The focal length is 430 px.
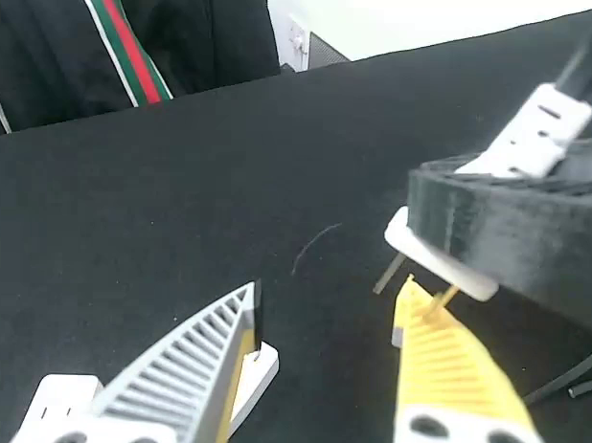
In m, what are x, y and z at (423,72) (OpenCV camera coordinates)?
(0.147, -0.172, 0.507)

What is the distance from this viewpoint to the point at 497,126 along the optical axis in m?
0.432

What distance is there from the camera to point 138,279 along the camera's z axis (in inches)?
11.64

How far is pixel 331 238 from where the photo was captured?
1.070 ft

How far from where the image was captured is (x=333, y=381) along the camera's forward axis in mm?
250

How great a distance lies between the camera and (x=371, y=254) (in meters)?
0.316

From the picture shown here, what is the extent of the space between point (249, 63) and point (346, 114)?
161 mm

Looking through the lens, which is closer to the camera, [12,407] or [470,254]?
[470,254]

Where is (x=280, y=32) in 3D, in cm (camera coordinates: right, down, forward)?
(-5.1, -60.4, 138.6)

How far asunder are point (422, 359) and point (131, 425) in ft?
0.191

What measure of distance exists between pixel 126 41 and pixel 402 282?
1.200 feet

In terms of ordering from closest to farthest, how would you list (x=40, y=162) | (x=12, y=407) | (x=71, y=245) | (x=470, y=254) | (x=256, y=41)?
(x=470, y=254) → (x=12, y=407) → (x=71, y=245) → (x=40, y=162) → (x=256, y=41)

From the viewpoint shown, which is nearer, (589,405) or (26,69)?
(589,405)

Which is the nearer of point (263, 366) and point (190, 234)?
point (263, 366)

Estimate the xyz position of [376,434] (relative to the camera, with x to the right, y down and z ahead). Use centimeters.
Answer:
(4.2, 11.1, 23.0)

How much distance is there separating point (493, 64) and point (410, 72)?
0.103 meters

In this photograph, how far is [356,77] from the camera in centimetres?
49.7

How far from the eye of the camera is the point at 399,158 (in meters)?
0.395

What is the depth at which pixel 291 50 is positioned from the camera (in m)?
1.366

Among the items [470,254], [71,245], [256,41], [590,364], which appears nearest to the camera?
[470,254]

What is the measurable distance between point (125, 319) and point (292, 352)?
108mm

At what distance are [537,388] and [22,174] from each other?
41.3 centimetres

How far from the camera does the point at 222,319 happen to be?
0.112 m
